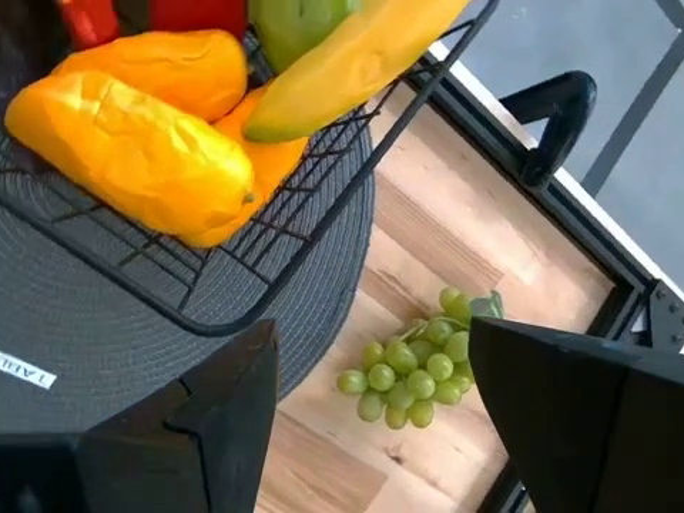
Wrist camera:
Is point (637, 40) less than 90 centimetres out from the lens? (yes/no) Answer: No.
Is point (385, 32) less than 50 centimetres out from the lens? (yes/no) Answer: Yes.
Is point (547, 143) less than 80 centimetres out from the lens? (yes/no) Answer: Yes.
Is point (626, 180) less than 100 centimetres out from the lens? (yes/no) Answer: No.
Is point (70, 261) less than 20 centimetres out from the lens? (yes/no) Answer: No.
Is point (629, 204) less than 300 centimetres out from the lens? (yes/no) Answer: Yes.
